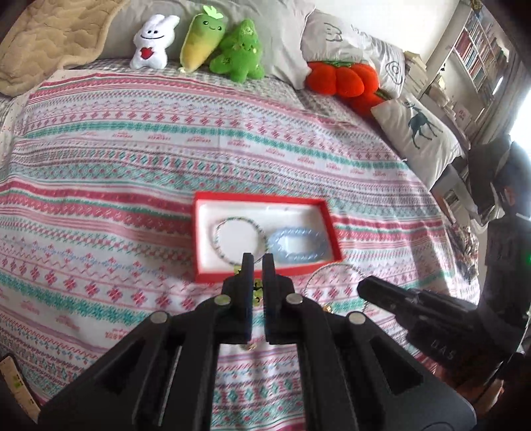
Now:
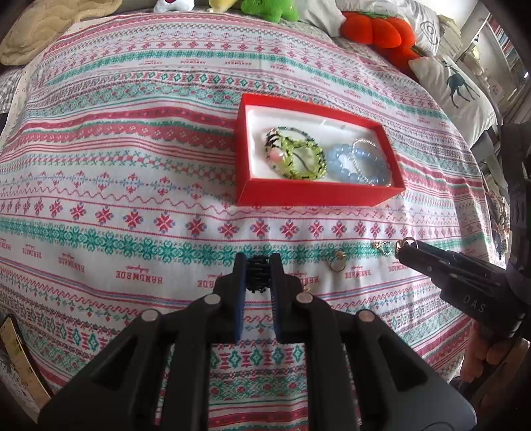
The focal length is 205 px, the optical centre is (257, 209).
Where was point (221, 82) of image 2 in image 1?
[182, 165]
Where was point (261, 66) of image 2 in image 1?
[219, 143]
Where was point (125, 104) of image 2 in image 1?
[100, 185]
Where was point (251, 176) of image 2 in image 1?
[201, 270]
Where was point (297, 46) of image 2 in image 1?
[256, 115]
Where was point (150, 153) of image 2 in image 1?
[124, 238]
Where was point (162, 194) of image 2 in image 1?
[135, 276]
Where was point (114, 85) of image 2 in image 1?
[90, 161]
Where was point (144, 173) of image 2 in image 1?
[120, 257]
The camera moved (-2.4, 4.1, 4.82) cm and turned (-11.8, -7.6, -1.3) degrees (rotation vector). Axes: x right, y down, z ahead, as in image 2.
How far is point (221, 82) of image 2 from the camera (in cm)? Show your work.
In image 1: (182, 165)
Lens distortion: too large to triangulate
Depth by eye ≈ 22.2 cm
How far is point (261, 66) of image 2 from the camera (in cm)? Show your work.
In image 1: (219, 143)
Lens distortion: too large to triangulate
Depth by eye ≈ 26.0 cm
